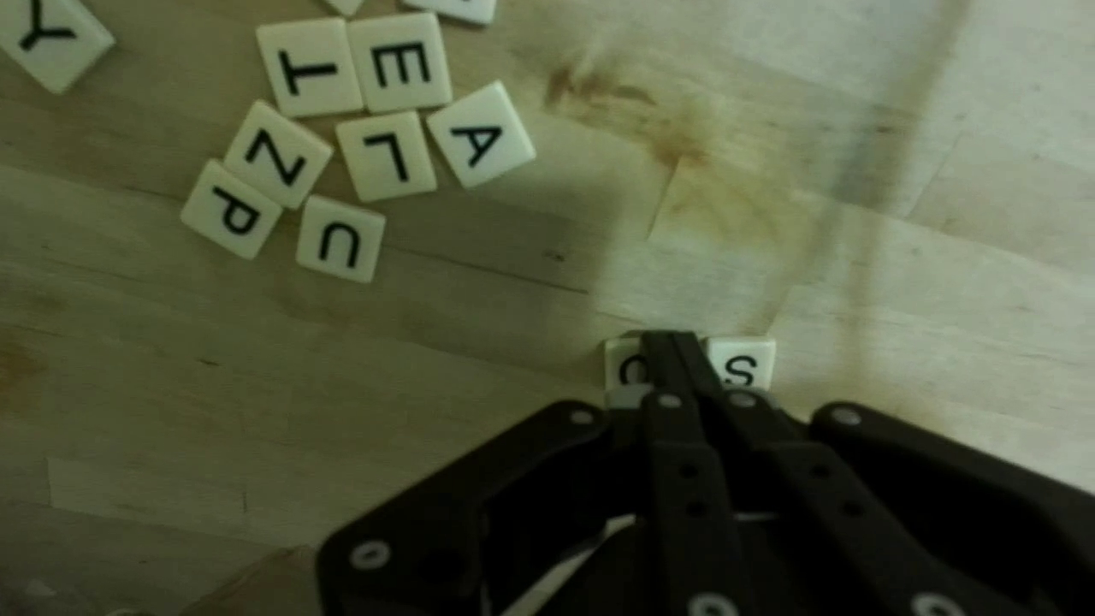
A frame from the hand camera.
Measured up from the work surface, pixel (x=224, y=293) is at 0.0 cm.
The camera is 14.5 cm above the work surface.
